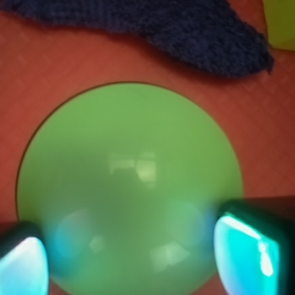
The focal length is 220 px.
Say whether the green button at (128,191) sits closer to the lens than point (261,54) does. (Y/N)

Y.

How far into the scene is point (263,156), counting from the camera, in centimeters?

The camera is 10.8 cm from point (263,156).

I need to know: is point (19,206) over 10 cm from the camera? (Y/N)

N.

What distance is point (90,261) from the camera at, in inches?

I'd estimate 2.4 in.

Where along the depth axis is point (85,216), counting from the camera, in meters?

About 0.062 m from the camera.

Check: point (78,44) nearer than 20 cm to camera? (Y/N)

Y.

